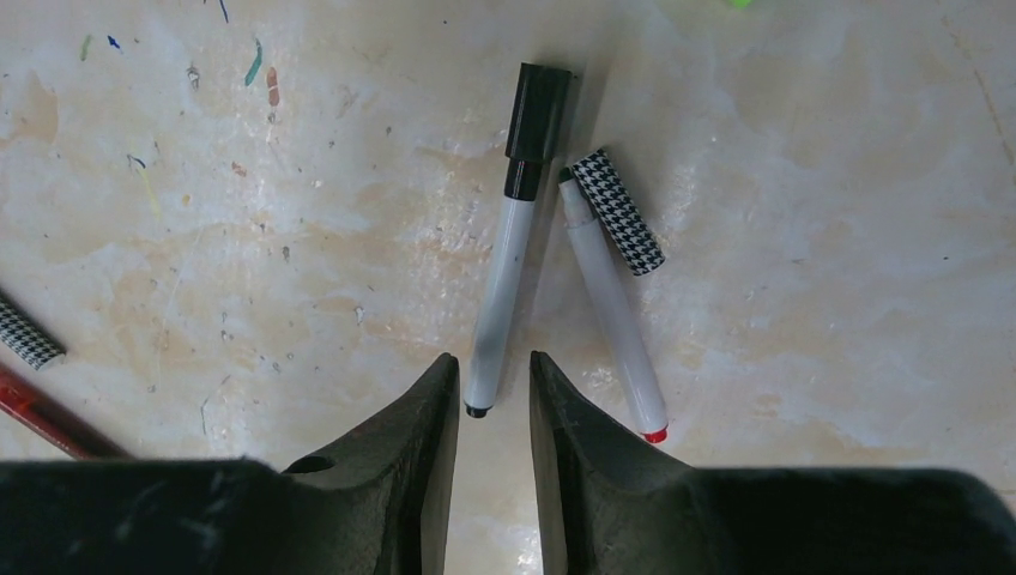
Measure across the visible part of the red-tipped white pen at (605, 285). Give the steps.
Actual size ~ 8.7 cm
Endpoints: (564, 170), (662, 442)
Size in pixels = sqrt((662 - 564)**2 + (442 - 170)**2) = 289 px
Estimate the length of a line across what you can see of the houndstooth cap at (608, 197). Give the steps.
Actual size ~ 3.5 cm
Endpoints: (585, 156), (650, 271)
Size in pixels = sqrt((650 - 585)**2 + (271 - 156)**2) = 132 px
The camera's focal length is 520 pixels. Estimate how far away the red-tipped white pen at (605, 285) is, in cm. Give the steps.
Distance = focal length * actual size / size in pixels = 520 * 8.7 / 289 = 15.7 cm
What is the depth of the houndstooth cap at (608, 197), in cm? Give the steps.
Distance = focal length * actual size / size in pixels = 520 * 3.5 / 132 = 13.8 cm
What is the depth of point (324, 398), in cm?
18.1
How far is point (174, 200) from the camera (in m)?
0.164
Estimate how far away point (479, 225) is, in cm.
15.2
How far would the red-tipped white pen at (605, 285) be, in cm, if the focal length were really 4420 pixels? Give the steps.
Distance = focal length * actual size / size in pixels = 4420 * 8.7 / 289 = 133.1 cm
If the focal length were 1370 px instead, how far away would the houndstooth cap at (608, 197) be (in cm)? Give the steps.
Distance = focal length * actual size / size in pixels = 1370 * 3.5 / 132 = 36.3 cm
